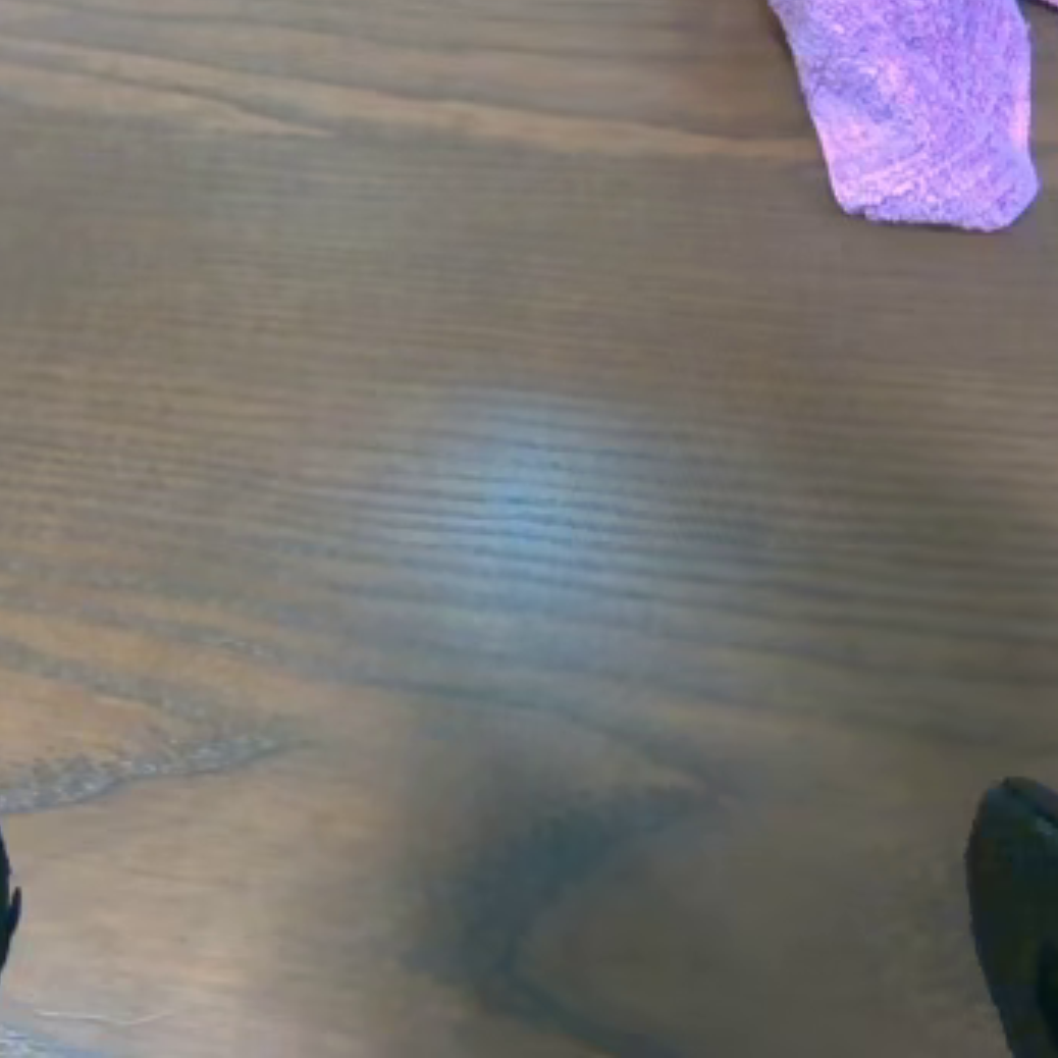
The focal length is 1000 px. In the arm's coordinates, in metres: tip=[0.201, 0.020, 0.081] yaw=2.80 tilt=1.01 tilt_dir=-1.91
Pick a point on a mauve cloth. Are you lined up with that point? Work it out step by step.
Mauve cloth: pixel (906, 22)
Going straight down, the gripper lands at: (466, 997)
Error right in the picture ~ 0.116 m
Error up in the picture ~ 0.230 m
Picture right, in the arm's axes = (cos(yaw), sin(yaw)) = (cos(2.80), sin(2.80)) = (-0.942, 0.335)
Picture up, in the arm's axes = (-sin(yaw), cos(yaw)) = (-0.335, -0.942)
Move = error right * picture right + error up * picture up = 0.116 * (-0.942, 0.335) + 0.230 * (-0.335, -0.942) = (-0.186, -0.178) m
New position = tip + move = (0.201, 0.020) + (-0.186, -0.178) = (0.015, -0.158) m
Distance to move = sqrt((-0.186)**2 + (-0.178)**2) = 0.257 m
Lined up (within 0.02 m)? 0.257 >= 0.02, so no
